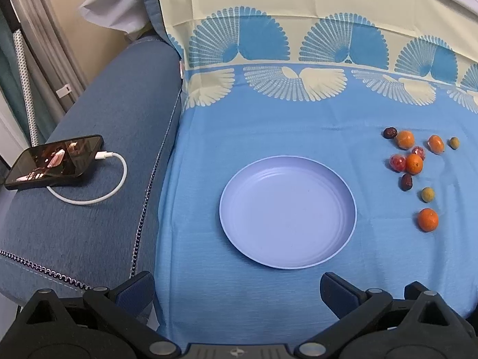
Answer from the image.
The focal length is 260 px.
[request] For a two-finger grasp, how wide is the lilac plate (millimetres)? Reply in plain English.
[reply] The lilac plate: about 199 millimeters.
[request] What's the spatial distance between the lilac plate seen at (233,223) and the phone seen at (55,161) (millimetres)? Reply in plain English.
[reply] Around 262 millimeters.
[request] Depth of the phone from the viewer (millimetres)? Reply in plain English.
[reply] 257 millimeters from the camera.
